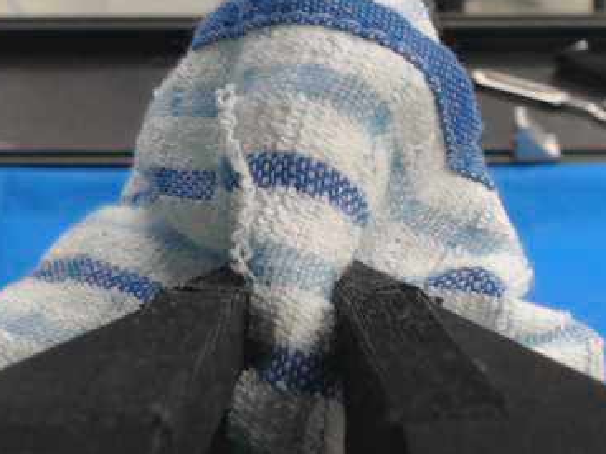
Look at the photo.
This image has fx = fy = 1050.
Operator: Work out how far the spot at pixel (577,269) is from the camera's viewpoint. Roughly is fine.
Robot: Roughly 60 centimeters
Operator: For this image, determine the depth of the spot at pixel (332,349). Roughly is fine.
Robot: Roughly 14 centimeters
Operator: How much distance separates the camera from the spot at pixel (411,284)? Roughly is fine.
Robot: Roughly 16 centimeters
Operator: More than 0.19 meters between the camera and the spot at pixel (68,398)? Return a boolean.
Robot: False
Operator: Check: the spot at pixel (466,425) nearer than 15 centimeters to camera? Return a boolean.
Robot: True
